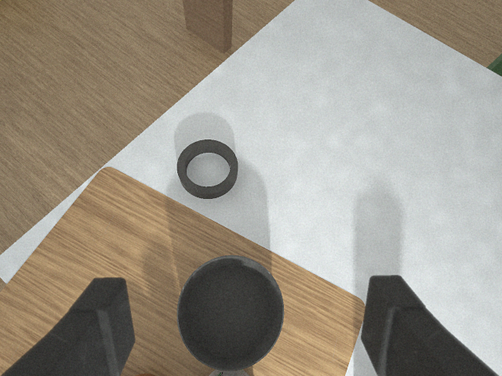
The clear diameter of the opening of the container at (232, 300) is 132 millimeters.
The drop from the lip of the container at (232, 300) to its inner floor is 65 millimeters.
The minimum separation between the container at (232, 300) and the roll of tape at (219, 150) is 110 millimeters.
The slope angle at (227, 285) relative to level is 0 degrees.
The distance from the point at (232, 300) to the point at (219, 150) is 246 millimeters.
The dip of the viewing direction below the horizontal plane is 68 degrees.
